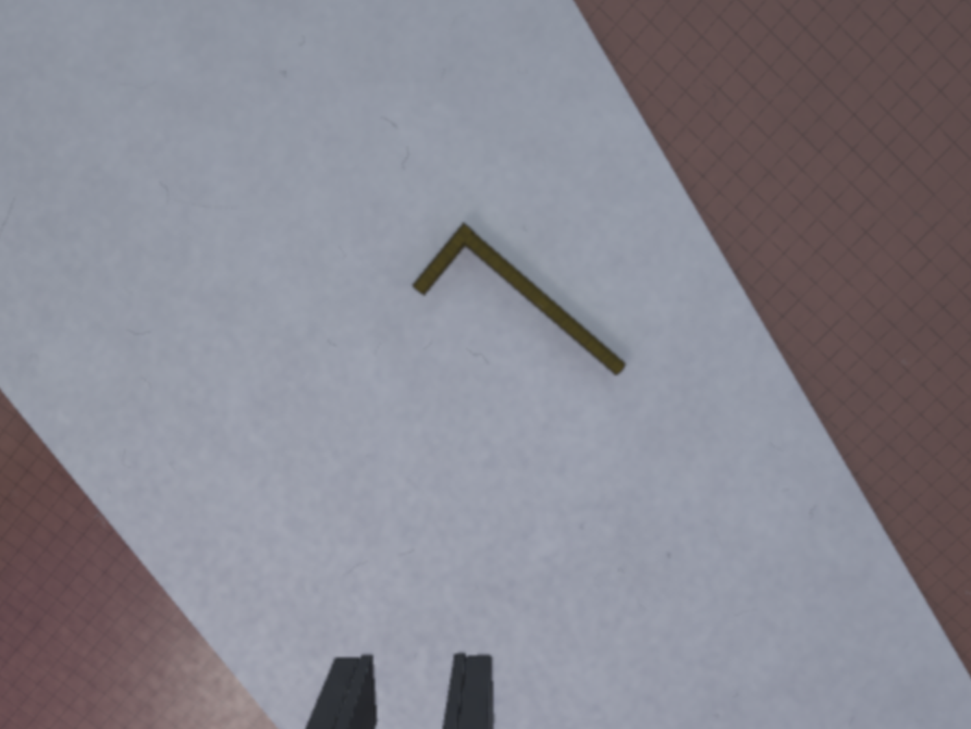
Getting the fingertips onto the hex key near x=520, y=285 requires moving 1.3 centimeters right, 3.5 centimeters up and 17.8 centimeters forward.
To line the gripper up with the surface at x=931, y=248, it should move 15.8 centimeters right and 4.8 centimeters up.
Relative to the end effector, the surface at x=13, y=587 falls on the left.
The forward offset of the surface at x=13, y=587 from the gripper's fingertips along the tool axis is 19.7 centimeters.
The fingertips would draw even with the surface at x=931, y=248 after a forward move of 18.0 centimeters.
